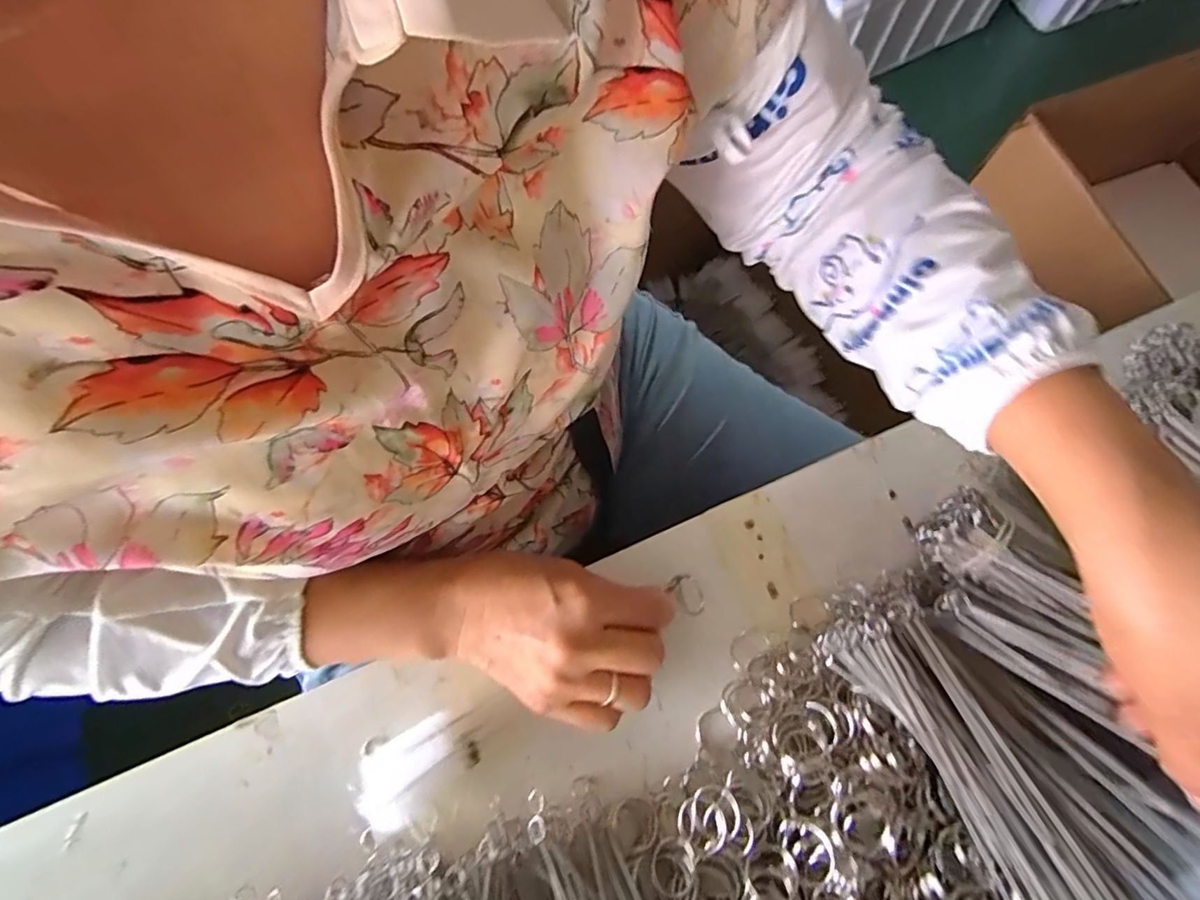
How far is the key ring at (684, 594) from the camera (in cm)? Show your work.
Endpoints: (674, 576), (701, 613)
Real span ≈ 2.7 cm
Span in pixels = √((701 - 674)² + (613 - 576)²) = 46 px
Focal length ≈ 550 px
Depth = focal length · real span / span in pixels = 550 · 2.7 / 46 = 32.3 cm
